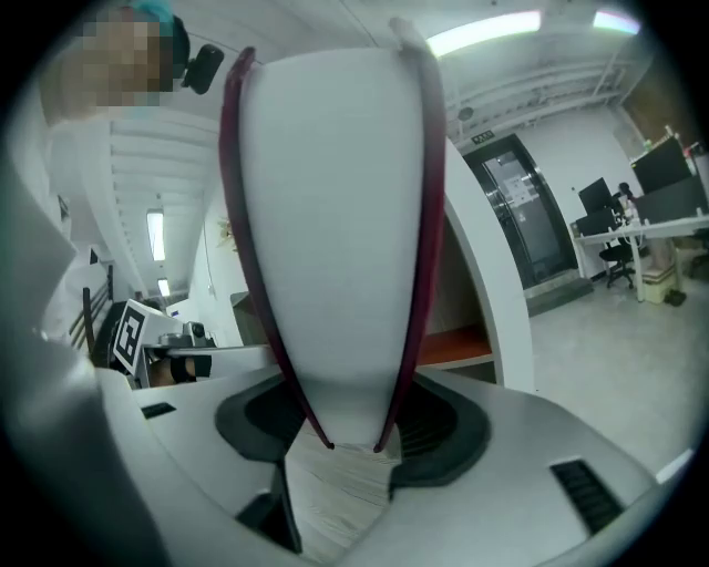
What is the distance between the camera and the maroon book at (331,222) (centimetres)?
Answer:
about 4.3 centimetres
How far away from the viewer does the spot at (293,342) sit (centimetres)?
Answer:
about 6.4 centimetres
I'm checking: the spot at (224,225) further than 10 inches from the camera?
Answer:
yes
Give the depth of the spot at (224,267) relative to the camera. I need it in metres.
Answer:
about 1.115 metres
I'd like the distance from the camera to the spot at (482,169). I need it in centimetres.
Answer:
about 237.1 centimetres
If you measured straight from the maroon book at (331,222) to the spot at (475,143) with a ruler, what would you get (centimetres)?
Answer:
about 346.1 centimetres
